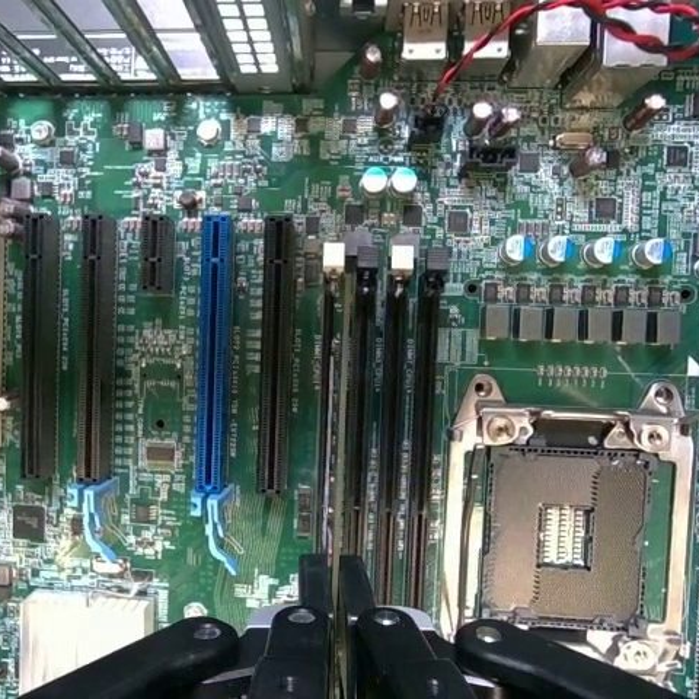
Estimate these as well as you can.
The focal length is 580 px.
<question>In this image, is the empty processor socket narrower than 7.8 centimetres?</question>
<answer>yes</answer>
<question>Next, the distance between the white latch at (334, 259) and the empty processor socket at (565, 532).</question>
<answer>about 11.6 centimetres</answer>
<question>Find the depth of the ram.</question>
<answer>about 19.1 centimetres</answer>
